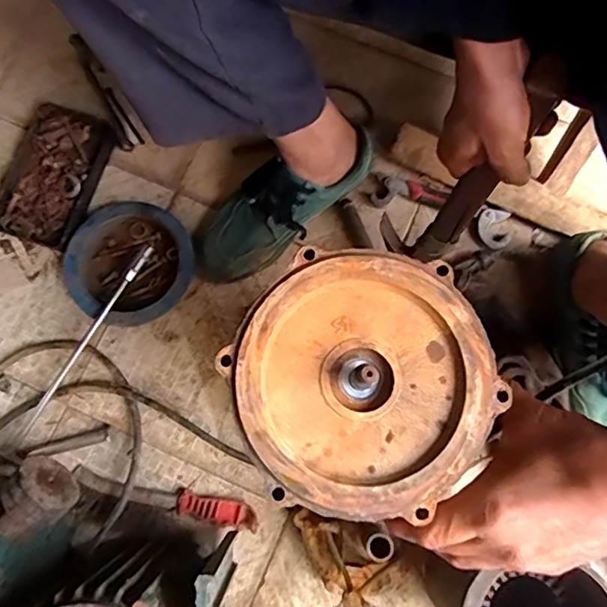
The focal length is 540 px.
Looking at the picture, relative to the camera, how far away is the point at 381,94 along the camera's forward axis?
0.749 metres

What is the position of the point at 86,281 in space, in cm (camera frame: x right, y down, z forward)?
(-27.4, -2.8, 67.9)

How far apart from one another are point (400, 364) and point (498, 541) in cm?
10.6

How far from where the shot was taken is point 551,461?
11.23 inches

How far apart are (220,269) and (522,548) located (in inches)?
18.44

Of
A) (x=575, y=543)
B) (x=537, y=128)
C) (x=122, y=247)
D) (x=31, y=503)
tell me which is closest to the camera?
(x=575, y=543)

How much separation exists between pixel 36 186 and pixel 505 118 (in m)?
0.580

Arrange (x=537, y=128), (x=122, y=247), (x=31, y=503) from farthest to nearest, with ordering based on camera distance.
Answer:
(x=122, y=247) > (x=31, y=503) > (x=537, y=128)

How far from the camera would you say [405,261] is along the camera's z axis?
31.5 cm

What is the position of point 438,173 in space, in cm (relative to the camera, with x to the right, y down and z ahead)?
(17.5, -16.9, 70.1)

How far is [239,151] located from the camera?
72.2 centimetres

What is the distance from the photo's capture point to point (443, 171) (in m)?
0.700

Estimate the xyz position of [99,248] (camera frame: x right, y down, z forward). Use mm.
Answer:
(-261, -70, 686)

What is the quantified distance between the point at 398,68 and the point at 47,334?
0.593 metres

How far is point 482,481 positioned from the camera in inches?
11.78

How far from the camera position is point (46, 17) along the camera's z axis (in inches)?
30.66

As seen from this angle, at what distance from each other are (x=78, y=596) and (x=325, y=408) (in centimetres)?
29.8

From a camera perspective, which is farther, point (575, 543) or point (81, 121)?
point (81, 121)

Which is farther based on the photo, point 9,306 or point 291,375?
point 9,306

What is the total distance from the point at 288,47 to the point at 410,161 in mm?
282

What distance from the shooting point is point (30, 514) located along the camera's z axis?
531 mm

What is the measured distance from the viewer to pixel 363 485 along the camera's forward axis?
29.1cm

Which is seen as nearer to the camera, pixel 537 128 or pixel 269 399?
pixel 269 399
